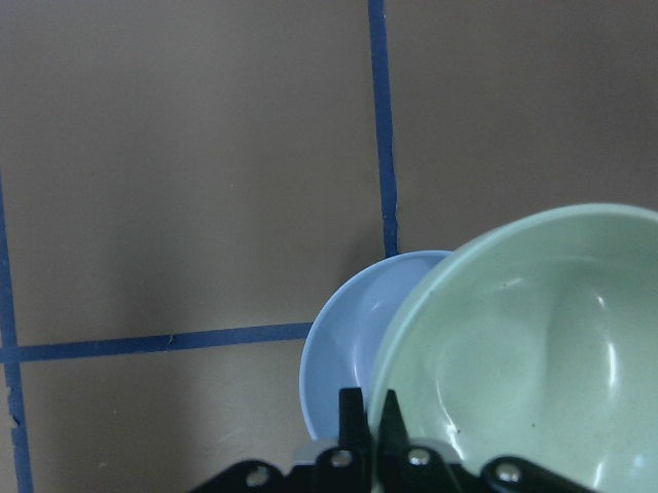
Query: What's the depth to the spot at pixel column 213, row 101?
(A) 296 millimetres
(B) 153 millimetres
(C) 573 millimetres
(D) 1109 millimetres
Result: A
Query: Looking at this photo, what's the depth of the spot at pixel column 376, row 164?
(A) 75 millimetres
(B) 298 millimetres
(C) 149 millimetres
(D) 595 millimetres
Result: B
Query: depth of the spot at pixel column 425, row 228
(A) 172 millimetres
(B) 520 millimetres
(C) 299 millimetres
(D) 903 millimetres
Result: C
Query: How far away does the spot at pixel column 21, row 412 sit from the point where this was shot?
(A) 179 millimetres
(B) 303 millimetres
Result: B
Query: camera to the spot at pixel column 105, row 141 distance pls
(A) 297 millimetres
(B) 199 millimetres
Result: A
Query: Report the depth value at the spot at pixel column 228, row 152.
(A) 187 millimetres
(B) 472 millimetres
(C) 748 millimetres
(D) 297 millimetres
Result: D
